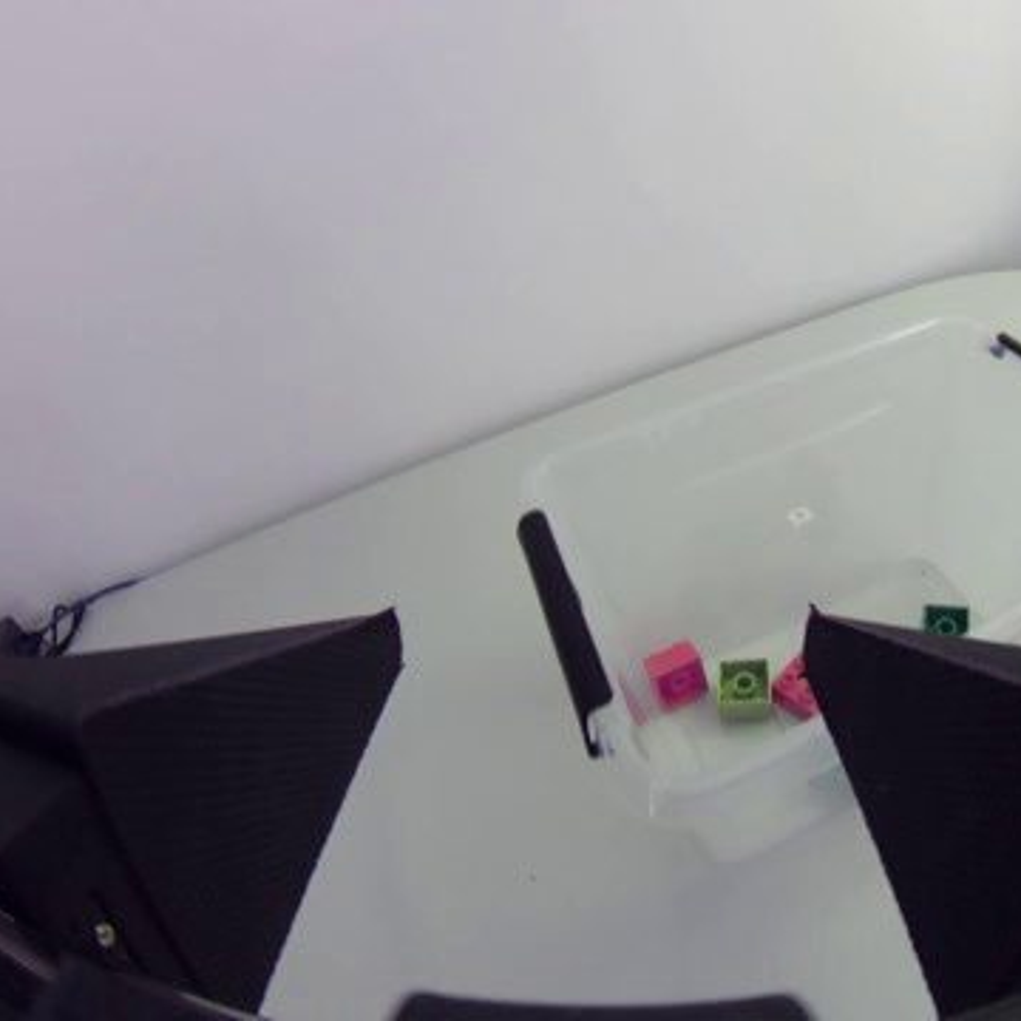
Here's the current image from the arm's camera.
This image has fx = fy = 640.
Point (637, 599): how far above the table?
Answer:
Its height is 8.1cm.
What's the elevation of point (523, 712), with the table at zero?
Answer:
Its height is 0.0cm.
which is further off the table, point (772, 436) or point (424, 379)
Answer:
Point (772, 436) is higher.
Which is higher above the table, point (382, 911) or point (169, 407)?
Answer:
It's point (169, 407).
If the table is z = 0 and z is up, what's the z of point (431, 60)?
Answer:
It's 37.9cm up.
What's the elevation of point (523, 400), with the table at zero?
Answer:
It's 2.2cm up.
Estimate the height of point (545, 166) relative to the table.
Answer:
Its height is 25.1cm.
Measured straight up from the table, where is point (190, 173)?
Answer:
It's 36.7cm up.
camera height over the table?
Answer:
The camera is at 36.1cm.
